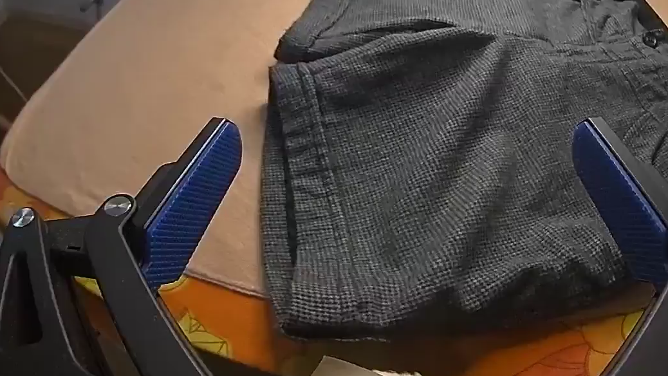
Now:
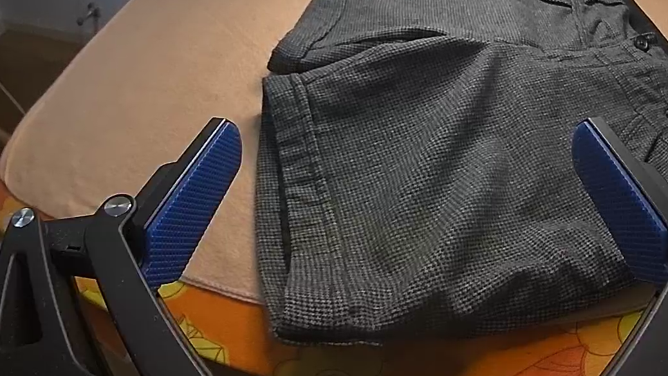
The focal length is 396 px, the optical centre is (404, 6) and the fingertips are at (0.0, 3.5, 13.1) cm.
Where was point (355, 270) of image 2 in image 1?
[362, 264]
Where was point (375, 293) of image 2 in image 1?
[383, 288]
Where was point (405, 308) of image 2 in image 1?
[414, 304]
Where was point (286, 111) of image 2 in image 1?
[292, 102]
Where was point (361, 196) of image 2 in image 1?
[369, 189]
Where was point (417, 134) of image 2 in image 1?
[425, 127]
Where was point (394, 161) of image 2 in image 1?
[402, 154]
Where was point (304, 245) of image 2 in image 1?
[310, 238]
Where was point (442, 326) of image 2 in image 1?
[449, 322]
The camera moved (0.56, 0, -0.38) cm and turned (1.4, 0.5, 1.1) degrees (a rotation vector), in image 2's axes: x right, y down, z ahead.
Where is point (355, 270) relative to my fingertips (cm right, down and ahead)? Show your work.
Match in image 1: (362, 264)
Lens distortion: too large to triangulate
Depth by eye ≈ 18.3 cm
Right of the camera ≈ -2.7 cm
Down from the camera ≈ 14.6 cm
Offset = (right, down, depth) − fingertips = (-2.7, 14.6, 18.3) − (0.0, 3.5, 13.1) = (-2.7, 11.1, 5.2) cm
Between the fingers? no
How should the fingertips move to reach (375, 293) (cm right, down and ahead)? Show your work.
Match in image 1: (383, 288)
Lens distortion: too large to triangulate
Depth by eye ≈ 16.0 cm
Right of the camera ≈ -1.5 cm
Down from the camera ≈ 14.3 cm
Offset = (right, down, depth) − fingertips = (-1.5, 14.3, 16.0) − (0.0, 3.5, 13.1) = (-1.5, 10.8, 2.9) cm
Between the fingers? no
